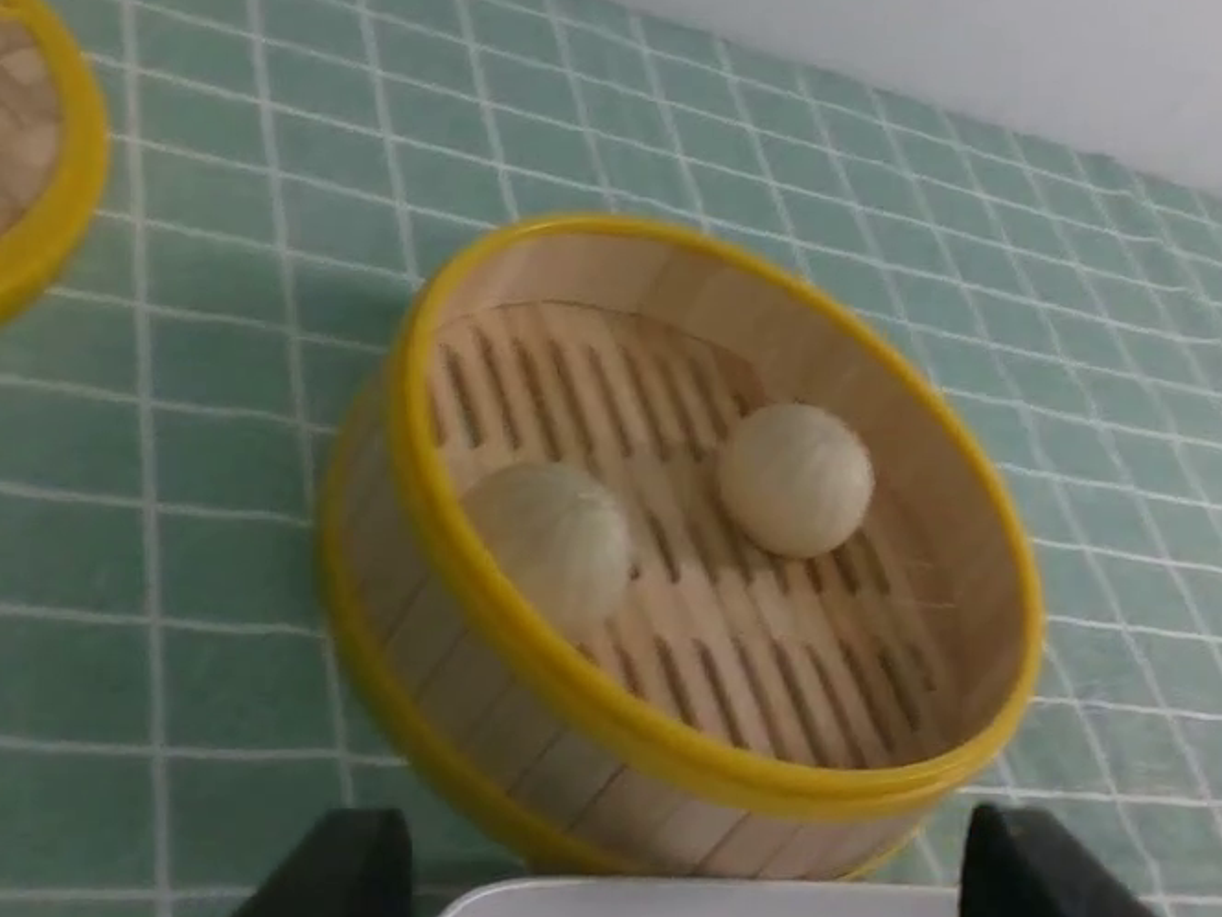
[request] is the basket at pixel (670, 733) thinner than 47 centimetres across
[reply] yes
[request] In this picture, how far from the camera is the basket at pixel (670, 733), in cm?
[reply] 40.3
